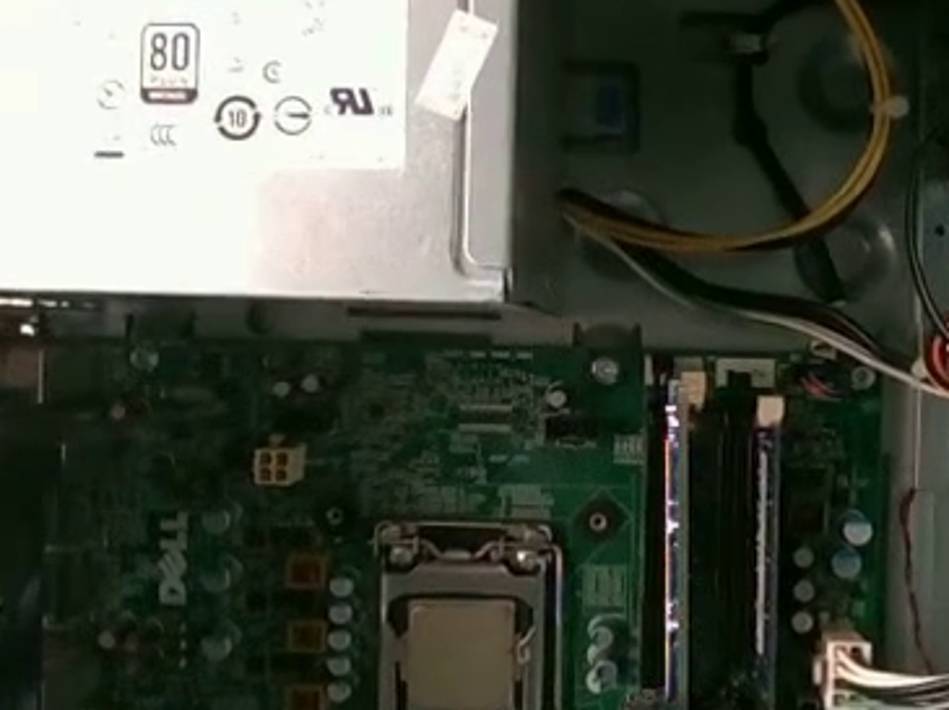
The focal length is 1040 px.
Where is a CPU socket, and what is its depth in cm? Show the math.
Pixel: (469, 646)
Edges: (380, 642), (555, 642)
Size in pixels = 555 - 380 = 175 px
True size ≈ 4.9 cm
Distance from the camera = focal length * true size / size in pixels = 1040 * 4.9 / 175 = 29.1 cm
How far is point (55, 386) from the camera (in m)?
0.273
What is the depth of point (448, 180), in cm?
15.2
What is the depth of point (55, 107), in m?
0.152
